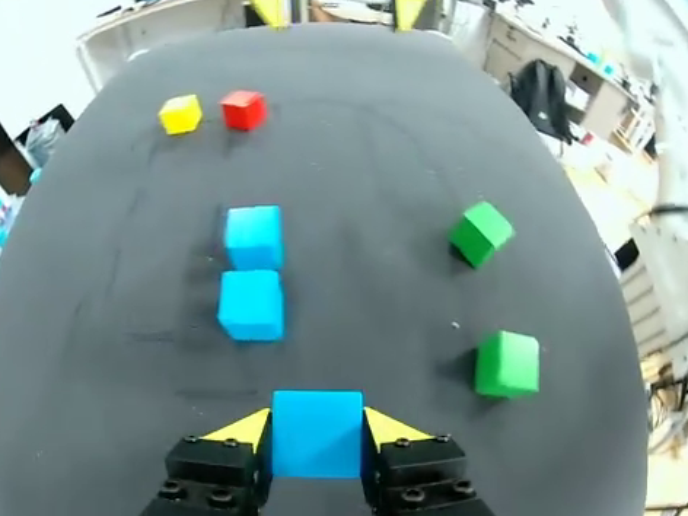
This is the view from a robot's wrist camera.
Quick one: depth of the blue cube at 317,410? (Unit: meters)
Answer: 0.094 meters
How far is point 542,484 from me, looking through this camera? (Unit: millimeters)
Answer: 130 millimeters
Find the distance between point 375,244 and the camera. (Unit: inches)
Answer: 8.4 inches
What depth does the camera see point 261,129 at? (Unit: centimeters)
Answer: 27.8 centimeters
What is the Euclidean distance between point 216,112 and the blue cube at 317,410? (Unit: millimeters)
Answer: 324 millimeters
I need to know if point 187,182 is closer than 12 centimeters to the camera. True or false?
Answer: False
